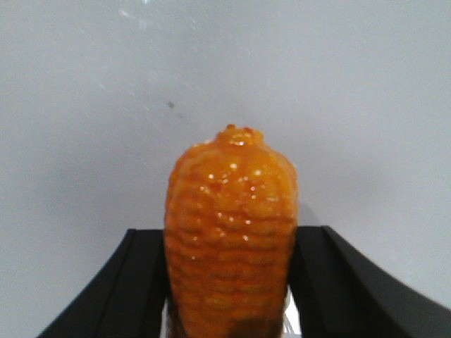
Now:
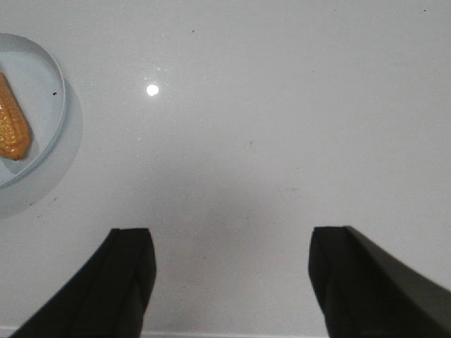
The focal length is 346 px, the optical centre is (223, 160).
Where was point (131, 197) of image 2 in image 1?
out of view
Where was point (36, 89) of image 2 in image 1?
out of view
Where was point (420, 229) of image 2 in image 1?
out of view
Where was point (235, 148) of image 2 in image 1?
out of view
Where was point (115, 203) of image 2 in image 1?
out of view
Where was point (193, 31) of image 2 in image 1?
[183, 97]
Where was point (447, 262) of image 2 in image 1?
out of view
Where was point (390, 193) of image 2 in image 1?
out of view
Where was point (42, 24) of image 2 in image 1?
out of view
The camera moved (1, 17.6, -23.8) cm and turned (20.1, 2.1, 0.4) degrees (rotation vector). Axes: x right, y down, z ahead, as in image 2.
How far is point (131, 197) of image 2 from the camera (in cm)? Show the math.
Same point in image 1: out of view, so can't triangulate
Estimated depth ≈ 34.0 cm
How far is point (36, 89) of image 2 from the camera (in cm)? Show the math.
Same point in image 1: out of view, so can't triangulate
Estimated depth ≈ 38.2 cm
